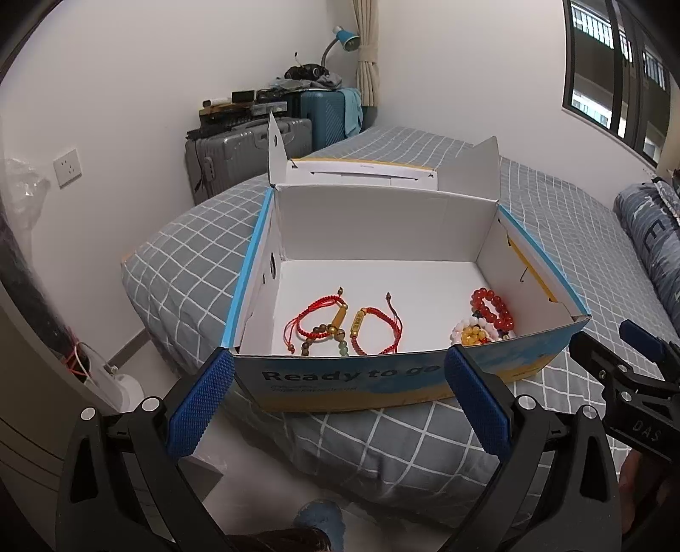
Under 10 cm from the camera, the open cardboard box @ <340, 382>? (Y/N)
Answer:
N
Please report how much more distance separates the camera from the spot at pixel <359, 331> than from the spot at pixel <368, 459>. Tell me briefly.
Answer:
About 8.8 cm.
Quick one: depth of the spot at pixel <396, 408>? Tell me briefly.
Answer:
About 23.9 cm.
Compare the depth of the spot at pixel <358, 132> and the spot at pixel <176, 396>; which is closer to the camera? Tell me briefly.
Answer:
The spot at pixel <176, 396> is closest.
